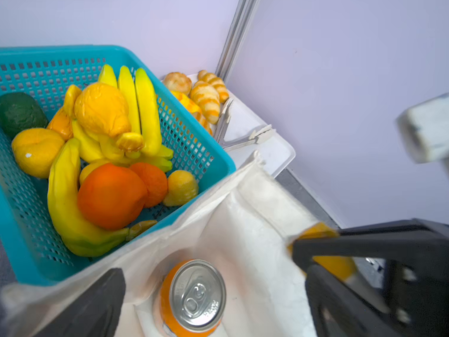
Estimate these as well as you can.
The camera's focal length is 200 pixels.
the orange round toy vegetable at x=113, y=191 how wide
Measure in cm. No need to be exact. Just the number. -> 7
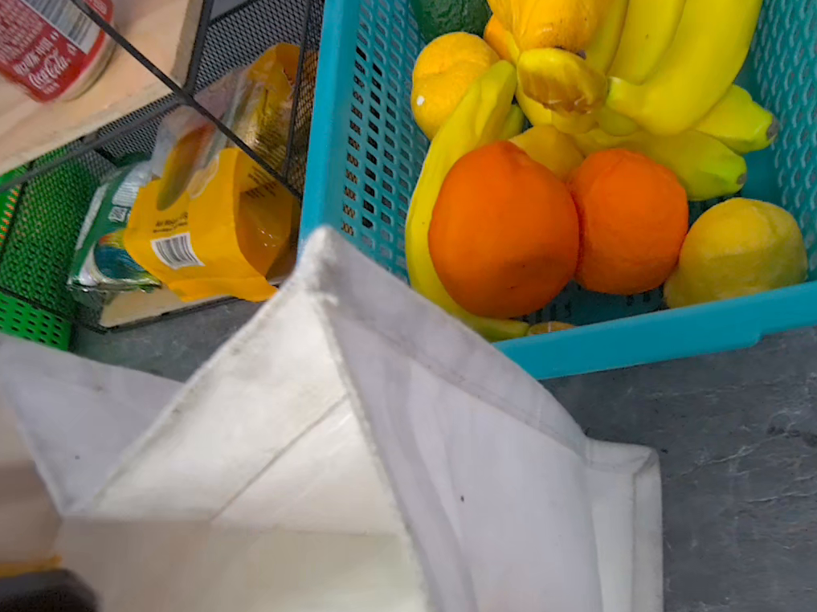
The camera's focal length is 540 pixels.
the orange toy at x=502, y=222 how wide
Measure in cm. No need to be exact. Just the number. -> 7
